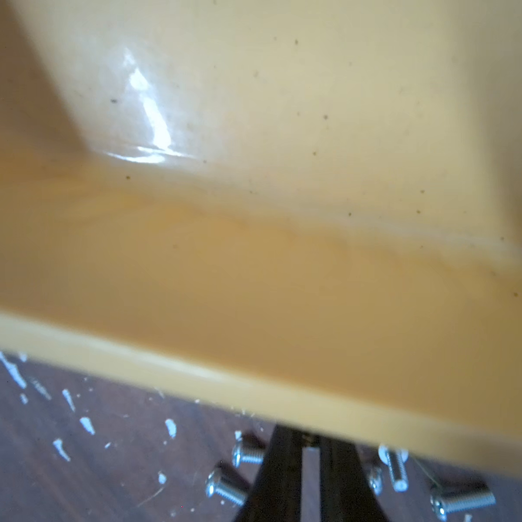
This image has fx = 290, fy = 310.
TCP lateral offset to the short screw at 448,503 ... 0.056 m to the right.
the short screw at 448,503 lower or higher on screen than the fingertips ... Lower.
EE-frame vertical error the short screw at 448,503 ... 0.044 m down.
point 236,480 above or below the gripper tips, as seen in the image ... Below.
